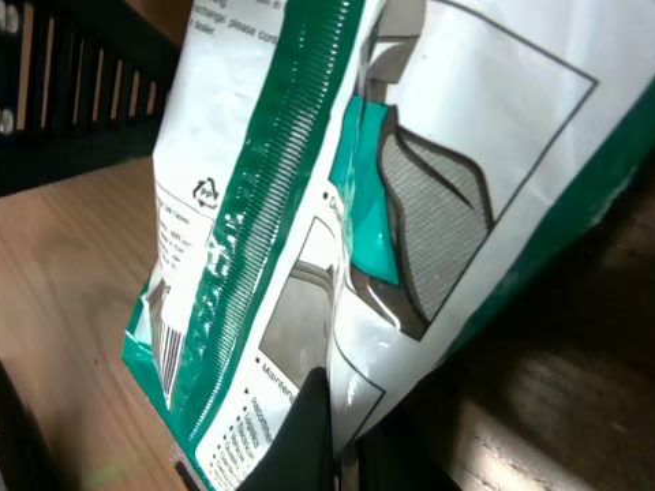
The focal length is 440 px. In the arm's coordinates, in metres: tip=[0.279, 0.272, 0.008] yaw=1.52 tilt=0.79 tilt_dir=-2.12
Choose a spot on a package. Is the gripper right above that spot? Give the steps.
Package: pixel (405, 138)
Where the gripper would land: (394, 379)
Error right in the image: about 0.021 m
Error up in the image: about 0.053 m
Image right, in the arm's axes = (cos(yaw), sin(yaw)) = (cos(1.52), sin(1.52)) = (0.051, 0.999)
Image up, in the arm's axes = (-sin(yaw), cos(yaw)) = (-0.999, 0.051)
Move = error right * image right + error up * image up = 0.021 * (0.051, 0.999) + 0.053 * (-0.999, 0.051) = (-0.052, 0.024) m
Target = tip + move = (0.279, 0.272) + (-0.052, 0.024) = (0.227, 0.296) m
Distance to move = sqrt((-0.052)^2 + 0.024^2) = 0.057 m
Lined up (within 0.02 m)? 0.057 >= 0.02, so no
